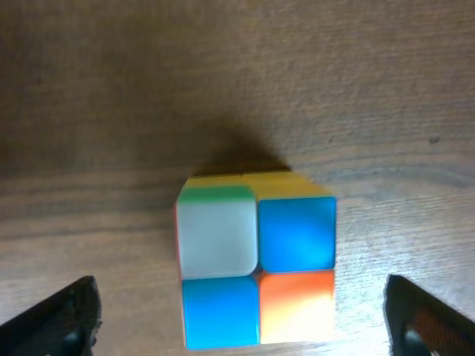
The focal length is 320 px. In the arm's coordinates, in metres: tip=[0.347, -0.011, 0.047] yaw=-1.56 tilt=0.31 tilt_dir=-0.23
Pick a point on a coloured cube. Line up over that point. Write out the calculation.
Coloured cube: pixel (254, 219)
Where the gripper would land: (231, 284)
Offset right in the picture ≈ 0.007 m
Offset up in the picture ≈ 0.022 m
Picture right, in the arm's axes = (cos(yaw), sin(yaw)) = (cos(-1.56), sin(-1.56)) = (0.011, -1.000)
Picture up, in the arm's axes = (-sin(yaw), cos(yaw)) = (1.000, 0.011)
Move = offset right × picture right + offset up × picture up = 0.007 × (0.011, -1.000) + 0.022 × (1.000, 0.011) = (0.022, -0.007) m
Goal = tip + move = (0.347, -0.011) + (0.022, -0.007) = (0.369, -0.018) m
Distance to move = √(0.022² + (-0.007)²) = 0.023 m
Already lined up (within 0.02 m)? 0.023 ≥ 0.02, so no
